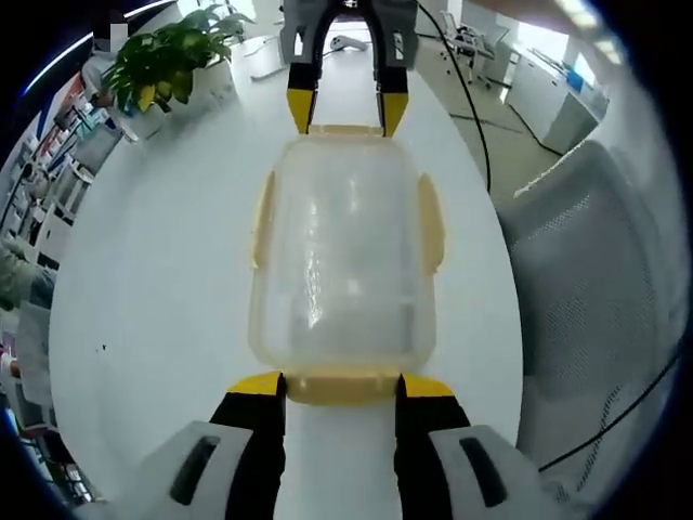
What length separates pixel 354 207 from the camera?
0.193 meters

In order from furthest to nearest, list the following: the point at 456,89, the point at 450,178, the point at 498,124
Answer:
the point at 456,89, the point at 498,124, the point at 450,178

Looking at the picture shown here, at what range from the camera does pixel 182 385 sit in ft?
0.613

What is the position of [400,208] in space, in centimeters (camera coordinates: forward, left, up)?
(19.1, -4.9, 5.2)

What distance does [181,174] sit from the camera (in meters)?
0.310

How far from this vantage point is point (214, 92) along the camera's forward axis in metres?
0.368

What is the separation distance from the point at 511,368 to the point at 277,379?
222 mm

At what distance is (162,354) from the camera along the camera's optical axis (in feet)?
0.657

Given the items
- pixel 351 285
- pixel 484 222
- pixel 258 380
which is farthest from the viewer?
pixel 484 222

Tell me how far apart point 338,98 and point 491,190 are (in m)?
1.260

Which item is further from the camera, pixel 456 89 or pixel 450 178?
pixel 456 89

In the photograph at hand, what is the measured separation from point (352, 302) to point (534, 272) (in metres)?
0.212

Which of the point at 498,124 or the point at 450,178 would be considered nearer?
the point at 450,178

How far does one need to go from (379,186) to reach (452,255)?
0.336 feet

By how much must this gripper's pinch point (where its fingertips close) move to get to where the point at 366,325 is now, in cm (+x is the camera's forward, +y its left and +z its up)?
(3.5, -1.9, 0.9)

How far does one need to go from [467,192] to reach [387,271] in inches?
6.79

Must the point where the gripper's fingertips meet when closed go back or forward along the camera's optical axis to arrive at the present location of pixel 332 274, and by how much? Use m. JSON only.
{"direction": "forward", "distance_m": 0.049}

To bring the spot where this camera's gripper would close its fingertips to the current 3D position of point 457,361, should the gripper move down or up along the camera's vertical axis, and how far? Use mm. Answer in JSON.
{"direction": "down", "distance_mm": 36}

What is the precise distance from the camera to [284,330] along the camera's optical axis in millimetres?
160

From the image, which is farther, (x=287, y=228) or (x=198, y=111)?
(x=198, y=111)

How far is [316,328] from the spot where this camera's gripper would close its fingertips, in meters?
0.039

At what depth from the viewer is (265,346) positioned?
0.644ft

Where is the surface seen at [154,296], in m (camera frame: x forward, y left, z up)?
(0.229, 0.255, -0.038)

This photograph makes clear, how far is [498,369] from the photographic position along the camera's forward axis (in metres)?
0.172

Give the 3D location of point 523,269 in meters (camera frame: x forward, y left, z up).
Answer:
(0.206, -0.210, -0.002)

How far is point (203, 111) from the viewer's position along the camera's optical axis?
401 millimetres

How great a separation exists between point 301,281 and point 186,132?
1.680 feet
